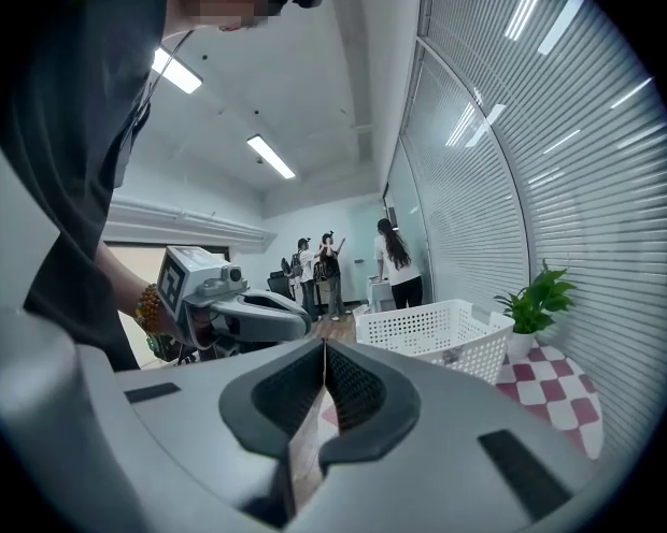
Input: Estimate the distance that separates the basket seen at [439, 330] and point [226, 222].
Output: 2.97 m
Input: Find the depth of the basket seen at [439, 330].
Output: 0.48 m
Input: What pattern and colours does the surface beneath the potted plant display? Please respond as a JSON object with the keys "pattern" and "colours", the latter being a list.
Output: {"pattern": "checkered", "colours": ["dark pink", "white"]}
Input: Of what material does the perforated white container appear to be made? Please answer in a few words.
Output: White plastic
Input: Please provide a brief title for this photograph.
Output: Gripper View of an Indoor Workspace
